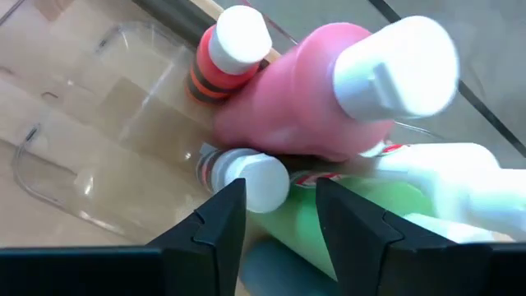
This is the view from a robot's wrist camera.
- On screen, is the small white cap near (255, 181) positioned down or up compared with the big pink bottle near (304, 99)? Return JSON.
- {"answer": "down"}
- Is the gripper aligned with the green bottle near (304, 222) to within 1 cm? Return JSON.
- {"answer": false}
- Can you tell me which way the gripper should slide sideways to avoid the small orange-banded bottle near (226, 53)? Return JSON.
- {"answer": "right"}
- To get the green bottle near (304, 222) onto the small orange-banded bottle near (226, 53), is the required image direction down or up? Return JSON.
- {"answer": "up"}
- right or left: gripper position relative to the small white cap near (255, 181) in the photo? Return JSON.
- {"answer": "right"}
